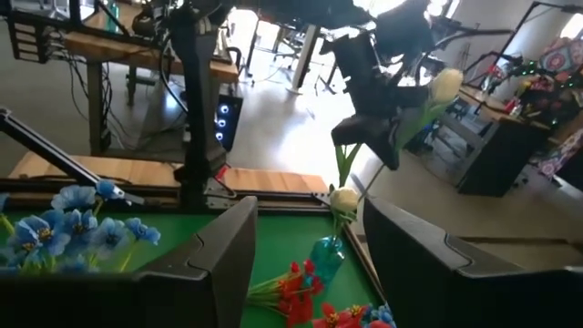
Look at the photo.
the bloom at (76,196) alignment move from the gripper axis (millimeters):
left by 207, down by 69
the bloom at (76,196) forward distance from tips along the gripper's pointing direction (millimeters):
144
